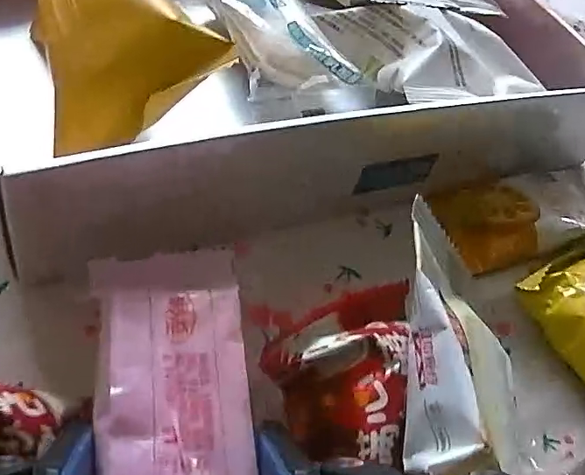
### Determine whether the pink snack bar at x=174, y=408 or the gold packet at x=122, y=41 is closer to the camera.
pink snack bar

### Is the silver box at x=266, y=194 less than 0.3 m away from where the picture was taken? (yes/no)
Yes

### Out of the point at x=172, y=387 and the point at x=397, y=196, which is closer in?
point at x=172, y=387

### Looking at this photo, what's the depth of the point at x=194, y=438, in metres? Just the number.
0.135

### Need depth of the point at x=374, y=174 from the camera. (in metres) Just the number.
0.211

